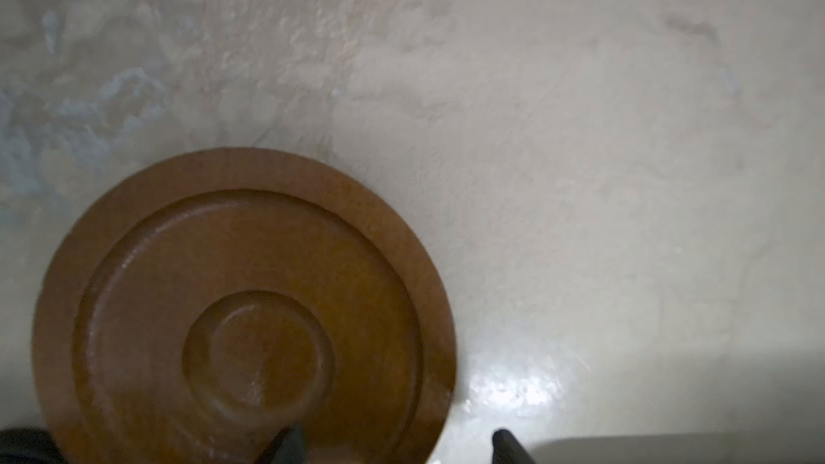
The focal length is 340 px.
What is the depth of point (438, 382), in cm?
9.7
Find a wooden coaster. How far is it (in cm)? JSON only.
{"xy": [242, 302], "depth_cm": 9.3}
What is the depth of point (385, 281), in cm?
9.2
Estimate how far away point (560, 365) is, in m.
0.111
